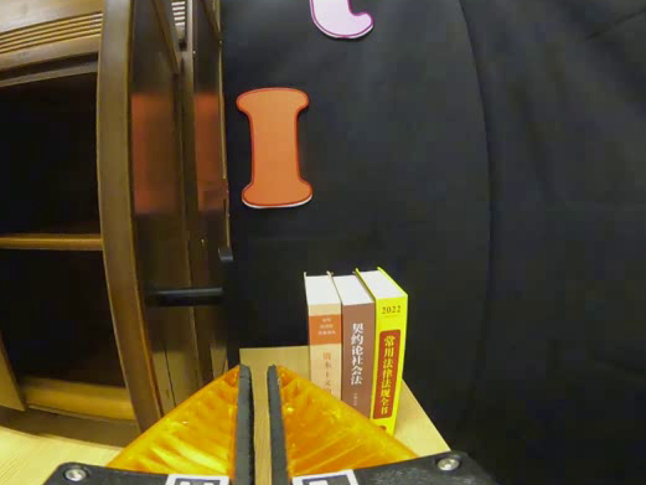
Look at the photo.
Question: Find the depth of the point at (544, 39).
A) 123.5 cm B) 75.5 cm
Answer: B

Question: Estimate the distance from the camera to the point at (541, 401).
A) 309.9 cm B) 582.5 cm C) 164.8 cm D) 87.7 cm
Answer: D

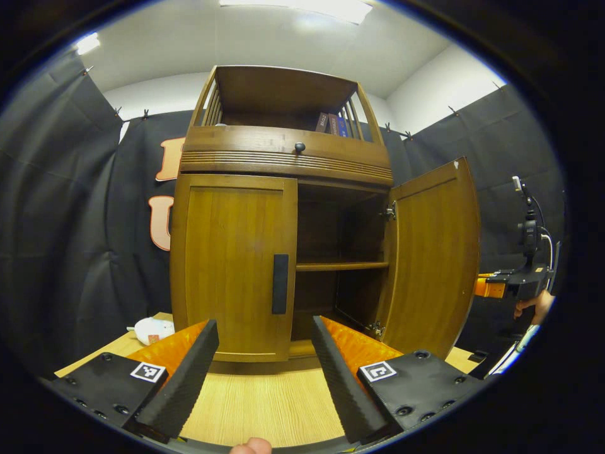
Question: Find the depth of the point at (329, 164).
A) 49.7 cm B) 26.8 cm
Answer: A

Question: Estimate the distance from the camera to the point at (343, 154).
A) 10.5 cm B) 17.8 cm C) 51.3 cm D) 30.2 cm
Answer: C

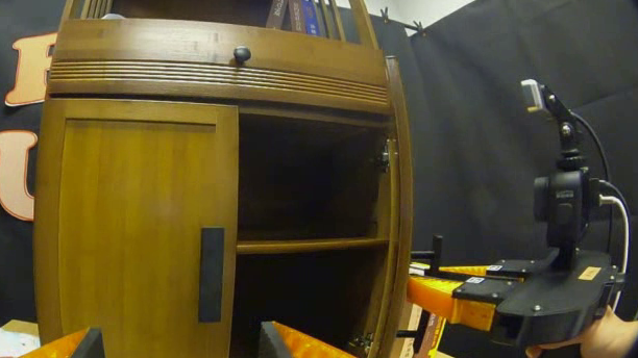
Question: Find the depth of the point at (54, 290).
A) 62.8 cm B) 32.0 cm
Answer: B

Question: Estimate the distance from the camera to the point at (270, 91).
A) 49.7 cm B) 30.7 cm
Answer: A

